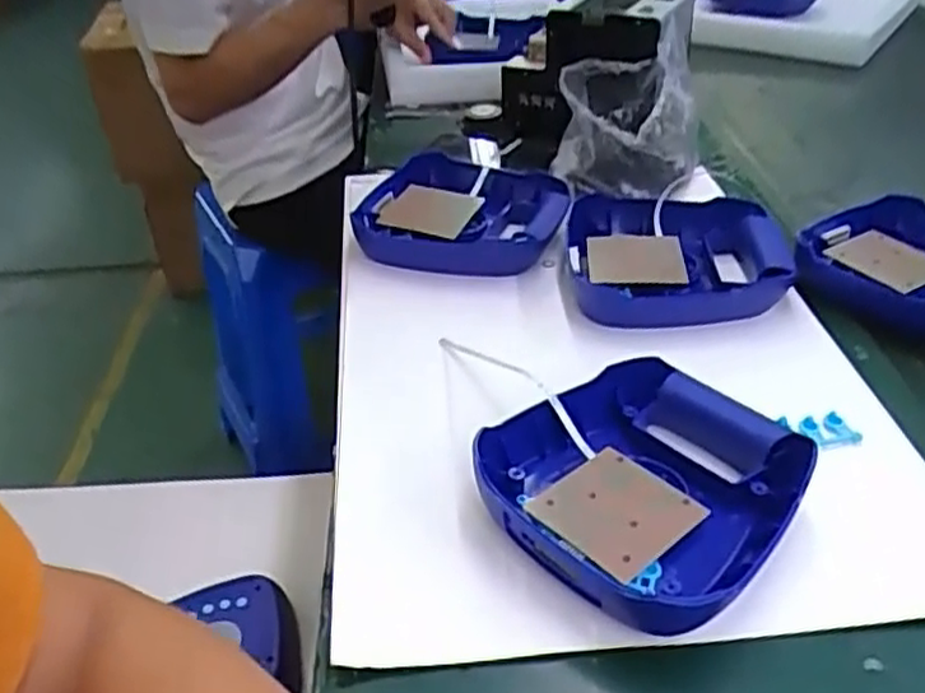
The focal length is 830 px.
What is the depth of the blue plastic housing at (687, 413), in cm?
50.9
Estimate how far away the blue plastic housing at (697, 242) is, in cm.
74.1
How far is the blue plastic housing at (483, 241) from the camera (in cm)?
81.2
